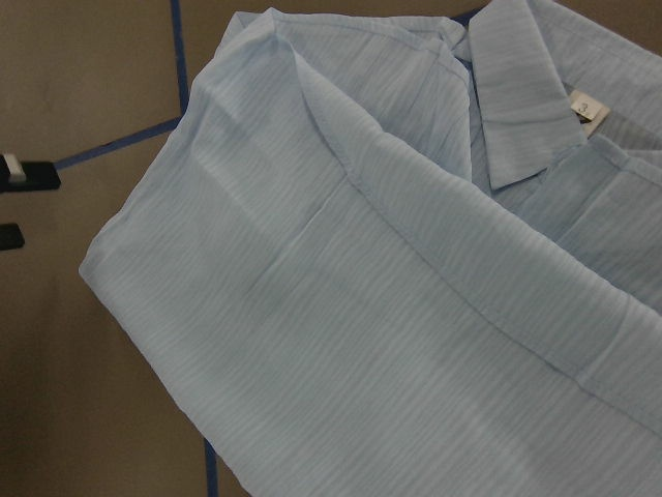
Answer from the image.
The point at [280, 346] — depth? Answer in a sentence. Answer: It's 35.5 cm away.
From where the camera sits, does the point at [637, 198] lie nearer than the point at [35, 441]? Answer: Yes
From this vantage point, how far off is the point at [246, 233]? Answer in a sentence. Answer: It's 38.1 cm away.
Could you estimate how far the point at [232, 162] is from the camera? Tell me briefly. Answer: Estimated at 39.5 cm.
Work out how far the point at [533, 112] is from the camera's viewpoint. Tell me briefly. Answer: Looks like 31.0 cm.
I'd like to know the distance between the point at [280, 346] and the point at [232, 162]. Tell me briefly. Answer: Straight line: 15.6 cm.
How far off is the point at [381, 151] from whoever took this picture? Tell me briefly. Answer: Somewhere near 34.6 cm.
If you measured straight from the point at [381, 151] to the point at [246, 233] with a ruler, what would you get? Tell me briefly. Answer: Roughly 12.4 cm.
